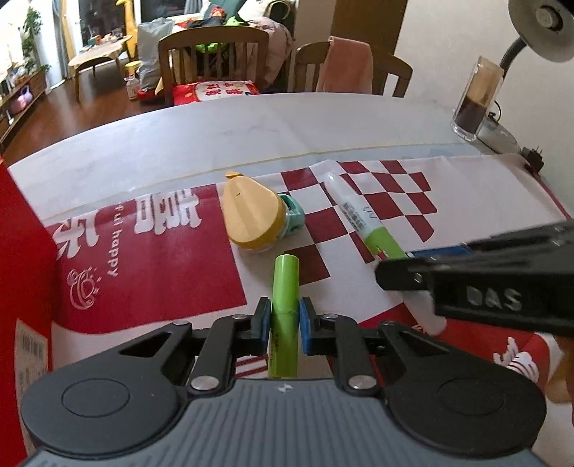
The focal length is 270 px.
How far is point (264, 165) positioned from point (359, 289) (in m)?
0.167

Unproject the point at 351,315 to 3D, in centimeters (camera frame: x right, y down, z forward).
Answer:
(4.9, 5.5, 18.8)

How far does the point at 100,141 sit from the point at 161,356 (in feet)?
1.203

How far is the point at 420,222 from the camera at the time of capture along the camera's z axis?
0.810 feet

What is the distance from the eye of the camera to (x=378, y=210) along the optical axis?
24.3cm

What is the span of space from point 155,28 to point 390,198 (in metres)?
2.283

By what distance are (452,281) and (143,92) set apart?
247.5cm

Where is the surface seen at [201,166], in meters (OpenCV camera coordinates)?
(-0.090, -0.080, 0.276)

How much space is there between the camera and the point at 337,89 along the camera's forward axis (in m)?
0.787

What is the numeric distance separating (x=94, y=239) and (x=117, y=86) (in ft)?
10.238

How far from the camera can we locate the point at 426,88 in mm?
799

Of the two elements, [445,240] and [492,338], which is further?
[445,240]

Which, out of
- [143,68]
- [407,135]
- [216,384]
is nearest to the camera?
[216,384]

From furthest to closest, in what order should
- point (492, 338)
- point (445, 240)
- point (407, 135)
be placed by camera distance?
point (407, 135) > point (445, 240) > point (492, 338)

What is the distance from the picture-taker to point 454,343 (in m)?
0.172

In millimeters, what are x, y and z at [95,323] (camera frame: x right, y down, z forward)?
(-142, 63, 159)

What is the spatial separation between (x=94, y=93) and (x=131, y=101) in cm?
86.8

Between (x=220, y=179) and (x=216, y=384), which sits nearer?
(x=216, y=384)

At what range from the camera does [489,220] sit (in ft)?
0.897

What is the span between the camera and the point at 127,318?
166 mm

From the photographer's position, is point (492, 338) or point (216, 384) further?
point (492, 338)

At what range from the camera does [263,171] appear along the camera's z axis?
27.9 cm

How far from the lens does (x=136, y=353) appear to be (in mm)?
74
